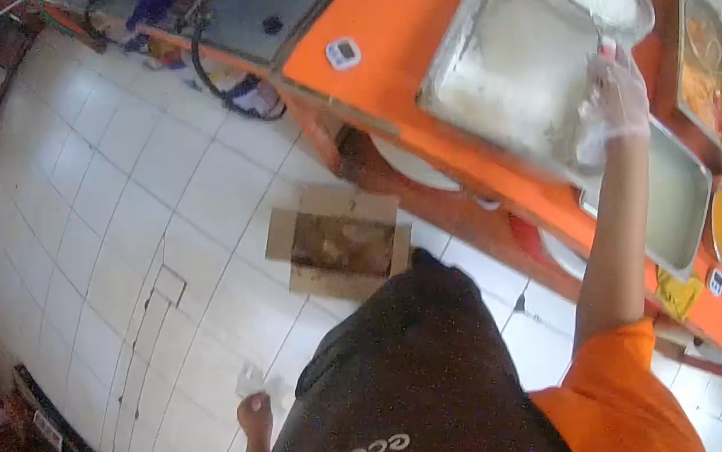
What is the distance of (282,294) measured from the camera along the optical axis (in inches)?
59.24

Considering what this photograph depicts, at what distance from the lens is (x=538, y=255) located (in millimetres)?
1367

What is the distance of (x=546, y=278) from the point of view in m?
1.410

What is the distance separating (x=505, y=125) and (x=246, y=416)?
0.769 metres

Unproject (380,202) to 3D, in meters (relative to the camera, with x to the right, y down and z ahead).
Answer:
(0.073, -0.085, 1.306)

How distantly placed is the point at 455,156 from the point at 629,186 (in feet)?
1.180

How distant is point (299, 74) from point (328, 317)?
3.544 feet

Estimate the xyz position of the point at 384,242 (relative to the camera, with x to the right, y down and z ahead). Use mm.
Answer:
(84, 59, 1242)

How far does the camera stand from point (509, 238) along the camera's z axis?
4.532 ft

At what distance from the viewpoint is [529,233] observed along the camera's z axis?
4.437 feet

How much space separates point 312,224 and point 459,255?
65.3 cm

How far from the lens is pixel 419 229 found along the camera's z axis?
59.83 inches

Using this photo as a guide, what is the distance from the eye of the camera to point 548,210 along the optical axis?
59.2 cm

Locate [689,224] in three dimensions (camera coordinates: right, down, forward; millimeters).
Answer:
(715, -5, 521)

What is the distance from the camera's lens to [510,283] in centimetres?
145.9

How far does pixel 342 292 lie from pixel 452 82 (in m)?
0.832

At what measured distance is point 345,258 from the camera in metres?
1.238
